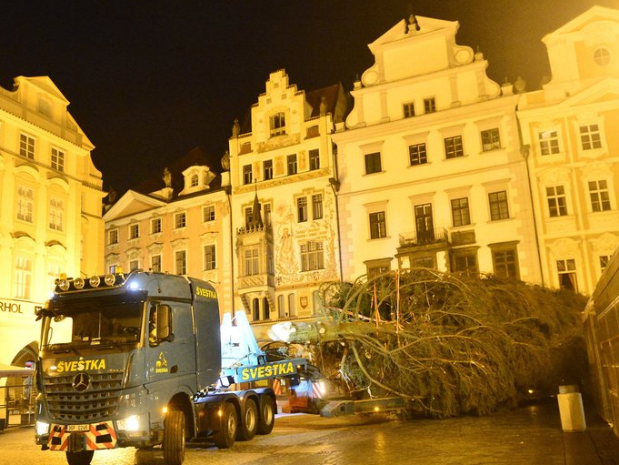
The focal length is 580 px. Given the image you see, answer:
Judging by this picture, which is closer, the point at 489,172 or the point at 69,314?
the point at 69,314

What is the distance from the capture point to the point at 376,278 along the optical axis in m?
17.8

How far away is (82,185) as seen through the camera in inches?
1290

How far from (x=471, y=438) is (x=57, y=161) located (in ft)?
87.9

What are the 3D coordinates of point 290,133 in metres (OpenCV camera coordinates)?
(-1.18, -6.18, 36.67)

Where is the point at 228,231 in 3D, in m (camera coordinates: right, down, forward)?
(-5.21, -0.04, 37.61)

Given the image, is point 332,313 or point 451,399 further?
point 332,313

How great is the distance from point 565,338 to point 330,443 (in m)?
9.68

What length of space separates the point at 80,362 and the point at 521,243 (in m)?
23.9

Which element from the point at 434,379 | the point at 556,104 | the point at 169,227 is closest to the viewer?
the point at 434,379

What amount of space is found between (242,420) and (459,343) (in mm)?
6265

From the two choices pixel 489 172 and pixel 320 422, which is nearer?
pixel 320 422

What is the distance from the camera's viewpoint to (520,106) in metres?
30.4

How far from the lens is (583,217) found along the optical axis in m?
28.5

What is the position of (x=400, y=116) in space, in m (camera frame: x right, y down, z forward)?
(5.15, -6.50, 33.04)

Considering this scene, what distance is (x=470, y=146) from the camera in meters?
31.1

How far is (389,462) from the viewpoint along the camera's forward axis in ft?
31.7

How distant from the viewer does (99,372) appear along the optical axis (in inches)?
405

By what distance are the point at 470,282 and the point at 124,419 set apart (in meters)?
11.0

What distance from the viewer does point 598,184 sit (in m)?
28.7

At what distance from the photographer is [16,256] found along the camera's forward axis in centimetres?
2756

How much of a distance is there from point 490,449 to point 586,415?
658cm

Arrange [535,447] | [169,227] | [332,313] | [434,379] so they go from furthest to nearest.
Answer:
[169,227] → [332,313] → [434,379] → [535,447]
